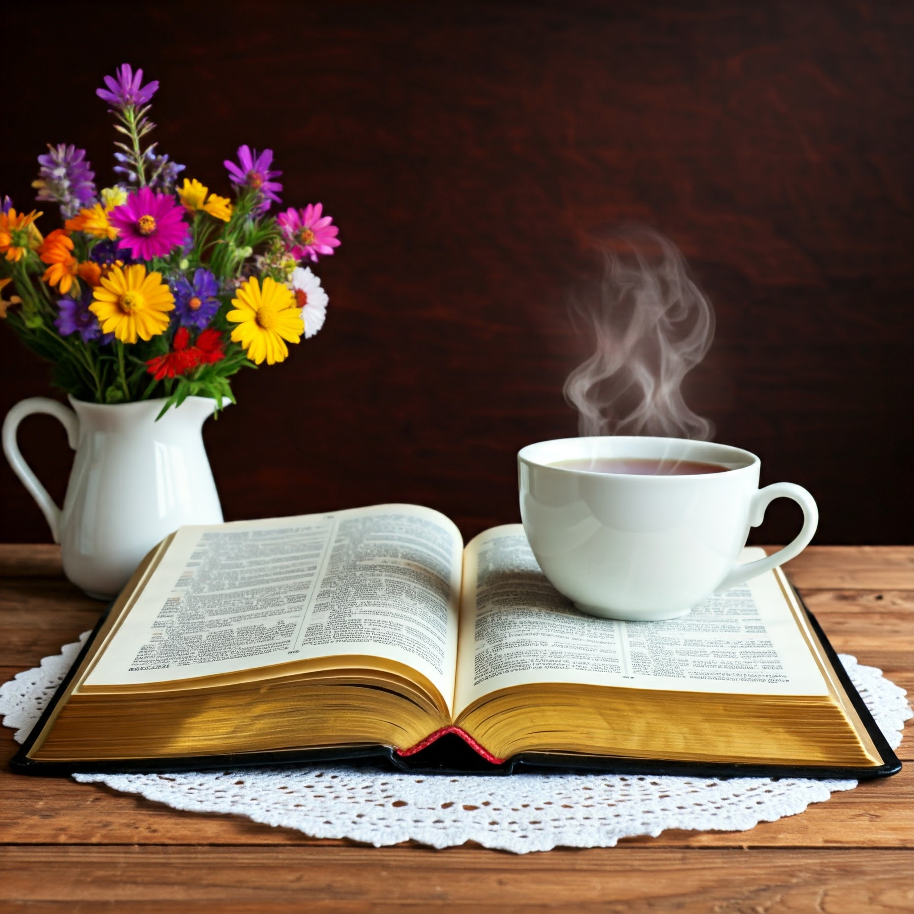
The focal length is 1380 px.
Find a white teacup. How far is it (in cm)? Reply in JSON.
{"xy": [646, 524], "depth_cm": 53.0}
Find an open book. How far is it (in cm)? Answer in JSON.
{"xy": [433, 658], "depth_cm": 51.6}
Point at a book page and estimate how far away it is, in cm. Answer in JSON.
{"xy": [615, 647], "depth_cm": 52.6}
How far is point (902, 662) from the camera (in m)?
0.578
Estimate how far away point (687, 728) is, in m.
0.486
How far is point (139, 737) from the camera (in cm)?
48.9
